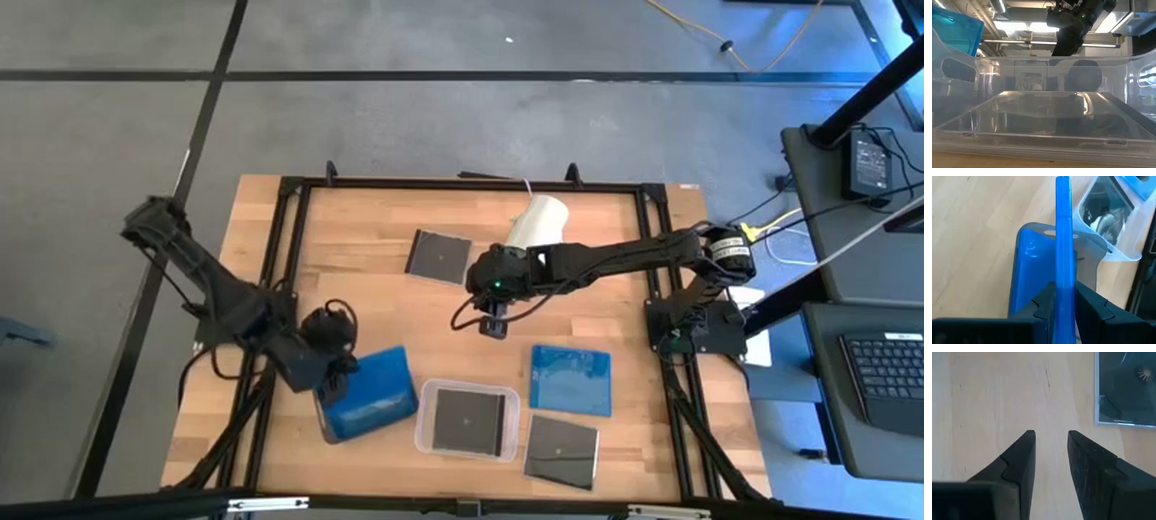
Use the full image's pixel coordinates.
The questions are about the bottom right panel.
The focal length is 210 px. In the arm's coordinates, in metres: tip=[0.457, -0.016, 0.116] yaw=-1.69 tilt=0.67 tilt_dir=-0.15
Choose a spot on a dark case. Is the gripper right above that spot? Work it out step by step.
Dark case: pixel (1147, 375)
Going straight down, the gripper lands at: (1036, 462)
Error right in the picture ≈ 0.135 m
Error up in the picture ≈ 0.103 m
Picture right, in the arm's axes = (cos(yaw), sin(yaw)) = (cos(-1.69), sin(-1.69)) = (-0.119, -0.993)
Picture up, in the arm's axes = (-sin(yaw), cos(yaw)) = (0.993, -0.119)
Move = error right × picture right + error up × picture up = 0.135 × (-0.119, -0.993) + 0.103 × (0.993, -0.119) = (0.086, -0.146) m
New position = tip + move = (0.457, -0.016) + (0.086, -0.146) = (0.543, -0.162) m
Length of the move = √(0.086² + (-0.146)²) = 0.169 m
Lined up (within 0.02 m)? 0.169 ≥ 0.02, so no
